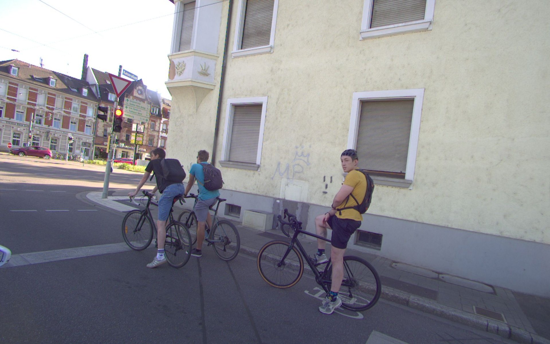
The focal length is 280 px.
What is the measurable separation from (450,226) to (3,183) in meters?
14.5

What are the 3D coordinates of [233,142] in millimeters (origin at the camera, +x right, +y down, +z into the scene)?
(-1357, -1124, 8905)

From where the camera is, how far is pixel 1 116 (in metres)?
43.3

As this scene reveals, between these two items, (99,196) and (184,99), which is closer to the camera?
(184,99)

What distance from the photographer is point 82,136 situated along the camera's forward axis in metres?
52.6

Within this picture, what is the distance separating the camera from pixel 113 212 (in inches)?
324

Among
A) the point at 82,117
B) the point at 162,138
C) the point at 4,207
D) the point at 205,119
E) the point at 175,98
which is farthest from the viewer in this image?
the point at 162,138

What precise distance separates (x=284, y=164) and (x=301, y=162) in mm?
533

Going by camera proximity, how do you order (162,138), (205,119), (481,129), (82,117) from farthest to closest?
1. (162,138)
2. (82,117)
3. (205,119)
4. (481,129)

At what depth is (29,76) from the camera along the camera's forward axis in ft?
153

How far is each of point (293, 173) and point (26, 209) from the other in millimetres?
6671

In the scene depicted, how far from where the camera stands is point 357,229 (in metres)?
3.38

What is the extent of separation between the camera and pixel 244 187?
27.5ft

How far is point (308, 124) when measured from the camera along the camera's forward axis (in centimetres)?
741

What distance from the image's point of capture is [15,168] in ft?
54.2

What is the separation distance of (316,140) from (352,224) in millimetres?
4069

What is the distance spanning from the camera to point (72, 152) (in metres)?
52.0

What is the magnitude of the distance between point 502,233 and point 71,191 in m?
13.7

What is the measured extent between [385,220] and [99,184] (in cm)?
1477

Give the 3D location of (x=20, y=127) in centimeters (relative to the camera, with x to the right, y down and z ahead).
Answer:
(-4082, -799, 4506)

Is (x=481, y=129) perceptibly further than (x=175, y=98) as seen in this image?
No

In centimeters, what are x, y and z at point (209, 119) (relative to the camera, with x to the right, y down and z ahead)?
(-220, -192, 930)

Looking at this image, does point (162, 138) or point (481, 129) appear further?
point (162, 138)
